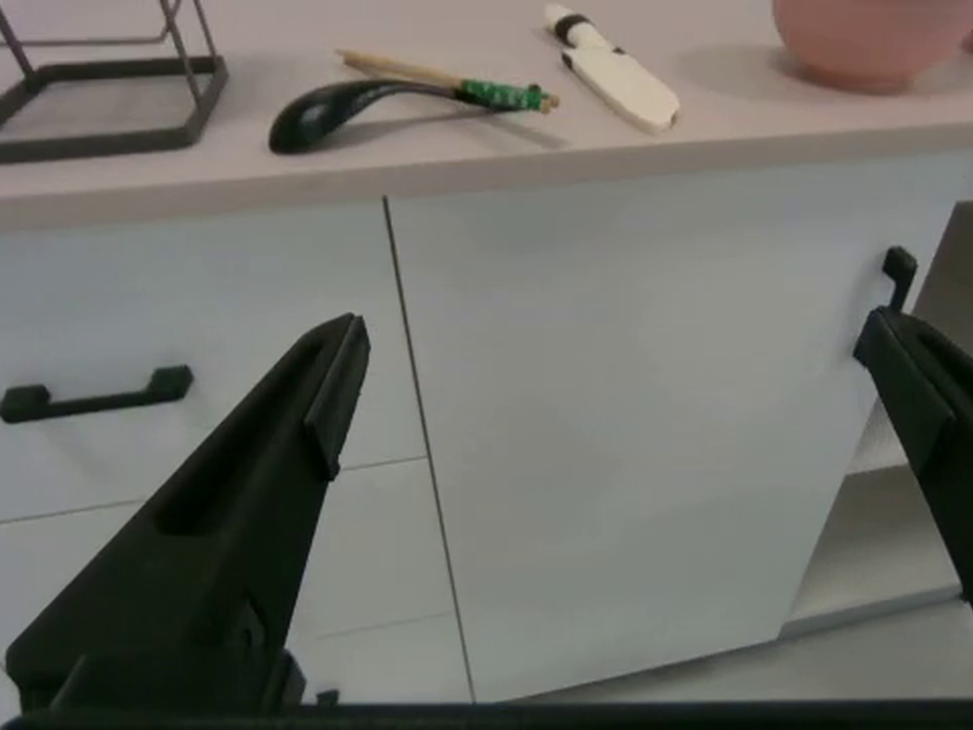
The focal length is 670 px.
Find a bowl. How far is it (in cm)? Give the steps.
Location: (864, 43)
Endpoints: (787, 46), (957, 46)
Size in the image = 957 - 787 = 170 px
Actual size ≈ 10.8 cm
Depth = focal length × actual size / size in the image = 670 × 10.8 / 170 = 42.6 cm
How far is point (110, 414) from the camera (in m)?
0.434
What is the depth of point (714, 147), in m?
0.387
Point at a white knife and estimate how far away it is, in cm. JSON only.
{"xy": [625, 84], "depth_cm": 43.6}
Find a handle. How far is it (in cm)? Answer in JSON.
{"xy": [27, 404], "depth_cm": 40.0}
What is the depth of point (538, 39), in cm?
57.0
